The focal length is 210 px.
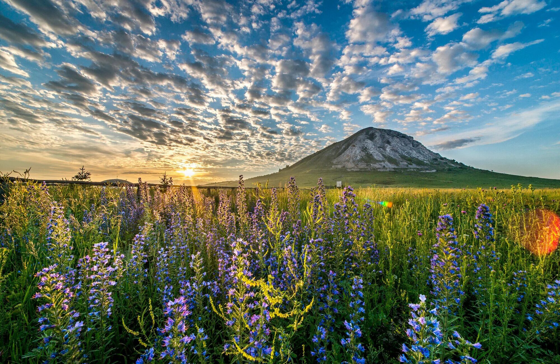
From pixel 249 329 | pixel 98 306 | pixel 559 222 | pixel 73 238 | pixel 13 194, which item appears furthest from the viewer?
pixel 559 222

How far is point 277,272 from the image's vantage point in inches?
129

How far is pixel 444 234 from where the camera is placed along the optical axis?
269 cm

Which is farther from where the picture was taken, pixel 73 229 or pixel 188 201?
pixel 188 201

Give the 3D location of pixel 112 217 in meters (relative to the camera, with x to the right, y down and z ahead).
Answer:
(-4.12, 0.88, 5.18)

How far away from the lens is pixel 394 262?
4430mm

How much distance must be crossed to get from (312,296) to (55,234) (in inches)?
129

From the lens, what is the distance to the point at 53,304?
5.41 feet

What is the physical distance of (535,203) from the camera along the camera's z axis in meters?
8.49

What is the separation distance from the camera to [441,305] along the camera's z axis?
2.45 meters

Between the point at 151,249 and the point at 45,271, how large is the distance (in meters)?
2.44

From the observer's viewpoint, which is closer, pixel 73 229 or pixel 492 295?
pixel 492 295

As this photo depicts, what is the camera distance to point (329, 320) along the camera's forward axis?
2395 millimetres

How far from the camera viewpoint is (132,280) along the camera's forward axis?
294 centimetres

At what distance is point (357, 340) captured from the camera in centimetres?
257

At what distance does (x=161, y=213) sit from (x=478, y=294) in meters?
9.33

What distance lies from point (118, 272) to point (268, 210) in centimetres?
444

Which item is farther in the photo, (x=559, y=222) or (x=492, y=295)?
(x=559, y=222)

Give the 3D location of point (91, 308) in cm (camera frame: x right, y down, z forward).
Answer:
(-247, 167, 277)

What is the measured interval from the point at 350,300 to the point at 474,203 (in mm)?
10375

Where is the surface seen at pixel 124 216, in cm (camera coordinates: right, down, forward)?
(-522, 115, 709)

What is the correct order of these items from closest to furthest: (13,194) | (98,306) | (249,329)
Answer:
(249,329)
(98,306)
(13,194)

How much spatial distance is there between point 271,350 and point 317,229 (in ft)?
7.85
